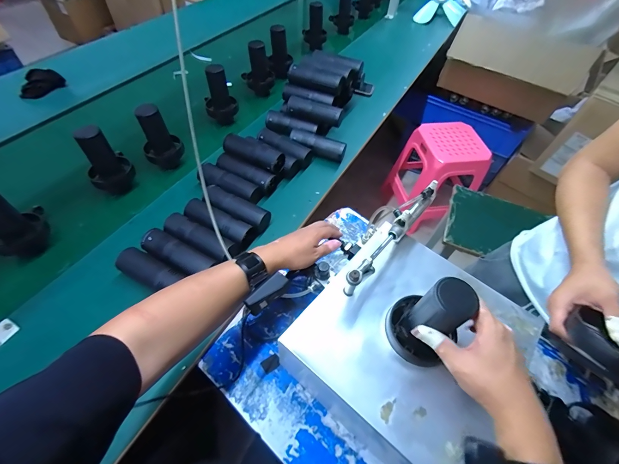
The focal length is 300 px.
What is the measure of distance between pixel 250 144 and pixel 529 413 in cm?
71.9

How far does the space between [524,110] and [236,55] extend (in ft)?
4.511

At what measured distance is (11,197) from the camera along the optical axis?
0.904 metres

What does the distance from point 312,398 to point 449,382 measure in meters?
0.243

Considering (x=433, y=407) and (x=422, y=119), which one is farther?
(x=422, y=119)

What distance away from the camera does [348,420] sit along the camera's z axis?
1.707 ft

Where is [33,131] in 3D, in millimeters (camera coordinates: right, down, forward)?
(-797, -291, 866)

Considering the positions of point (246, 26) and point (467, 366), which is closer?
point (467, 366)

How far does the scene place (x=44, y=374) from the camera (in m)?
0.289

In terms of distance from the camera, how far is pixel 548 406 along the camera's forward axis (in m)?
0.490

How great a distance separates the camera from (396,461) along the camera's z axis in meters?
0.490

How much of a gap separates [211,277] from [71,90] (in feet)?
3.337

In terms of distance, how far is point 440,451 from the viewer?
374mm

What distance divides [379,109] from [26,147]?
1113 millimetres

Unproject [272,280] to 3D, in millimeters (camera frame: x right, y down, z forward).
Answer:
(-56, 73, 457)

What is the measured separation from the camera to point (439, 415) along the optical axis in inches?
15.49

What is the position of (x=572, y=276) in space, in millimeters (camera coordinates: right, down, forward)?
(382, 65, 437)

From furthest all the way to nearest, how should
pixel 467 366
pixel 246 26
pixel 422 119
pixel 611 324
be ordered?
pixel 422 119
pixel 246 26
pixel 611 324
pixel 467 366

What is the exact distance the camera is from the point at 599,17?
1.142m

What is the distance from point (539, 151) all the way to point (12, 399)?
1944 mm

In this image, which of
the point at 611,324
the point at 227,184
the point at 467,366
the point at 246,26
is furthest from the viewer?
the point at 246,26

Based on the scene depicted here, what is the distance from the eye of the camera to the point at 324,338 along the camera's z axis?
17.71 inches
